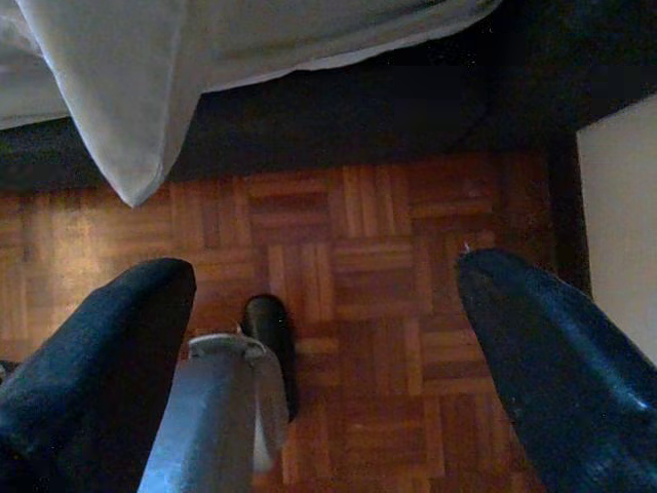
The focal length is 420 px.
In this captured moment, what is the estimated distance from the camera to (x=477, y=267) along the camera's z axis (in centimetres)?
9.2

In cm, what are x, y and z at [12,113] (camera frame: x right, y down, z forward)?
(-29.2, -11.8, 38.2)

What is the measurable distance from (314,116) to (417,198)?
303 millimetres

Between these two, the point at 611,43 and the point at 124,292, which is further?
the point at 611,43

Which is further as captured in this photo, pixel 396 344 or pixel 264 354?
pixel 396 344

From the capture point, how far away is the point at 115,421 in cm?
6.4

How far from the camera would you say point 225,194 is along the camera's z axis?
0.66 m

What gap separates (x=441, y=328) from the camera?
0.66 meters

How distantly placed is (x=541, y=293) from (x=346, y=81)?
343mm

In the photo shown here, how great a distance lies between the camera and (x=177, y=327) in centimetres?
9.2

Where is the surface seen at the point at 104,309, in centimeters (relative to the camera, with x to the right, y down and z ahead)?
(-3.7, 1.2, 6.9)

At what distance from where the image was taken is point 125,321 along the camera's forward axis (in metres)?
0.07

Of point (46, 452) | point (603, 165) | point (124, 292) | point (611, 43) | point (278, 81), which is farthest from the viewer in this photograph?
point (603, 165)

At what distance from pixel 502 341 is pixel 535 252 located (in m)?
0.65

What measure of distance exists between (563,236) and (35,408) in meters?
0.73

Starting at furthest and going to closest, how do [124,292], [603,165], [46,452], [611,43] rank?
[603,165] → [611,43] → [124,292] → [46,452]

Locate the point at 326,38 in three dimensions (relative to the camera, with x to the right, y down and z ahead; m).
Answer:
(-0.001, -0.147, 0.301)

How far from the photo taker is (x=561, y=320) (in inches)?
2.59

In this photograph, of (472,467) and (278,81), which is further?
(472,467)

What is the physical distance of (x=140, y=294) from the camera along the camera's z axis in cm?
7.5

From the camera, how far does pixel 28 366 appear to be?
0.06m

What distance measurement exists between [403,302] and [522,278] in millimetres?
595

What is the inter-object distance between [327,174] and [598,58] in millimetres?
408
